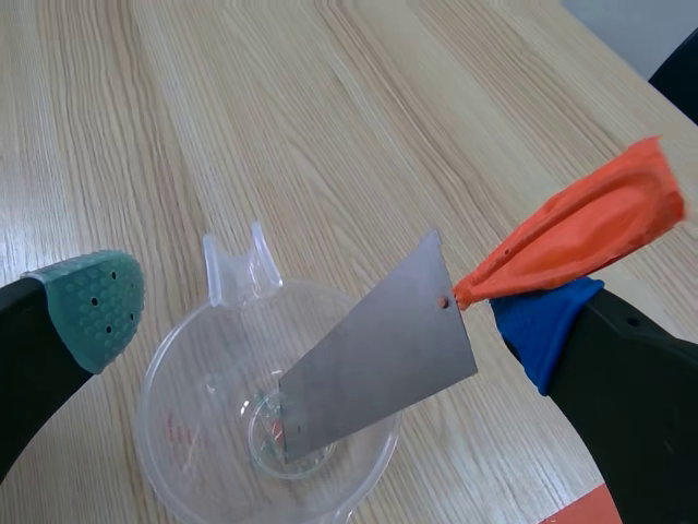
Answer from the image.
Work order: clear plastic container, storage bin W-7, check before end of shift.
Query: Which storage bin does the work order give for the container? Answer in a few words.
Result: Bin W-7
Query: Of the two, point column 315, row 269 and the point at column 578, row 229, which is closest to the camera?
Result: The point at column 578, row 229, I think.
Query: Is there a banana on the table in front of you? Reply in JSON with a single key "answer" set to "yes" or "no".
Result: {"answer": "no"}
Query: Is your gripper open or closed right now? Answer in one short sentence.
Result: My gripper is open.
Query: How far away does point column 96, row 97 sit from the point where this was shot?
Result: Maybe 13.3 in.
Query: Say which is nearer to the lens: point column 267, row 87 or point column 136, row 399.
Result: Pretty sure it's point column 136, row 399.
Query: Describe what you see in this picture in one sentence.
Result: A flat metal blade with an orange handle-like piece leans in a clear plastic container on a light wood-grain table, between two dark gripper fingers with coloured coverings.
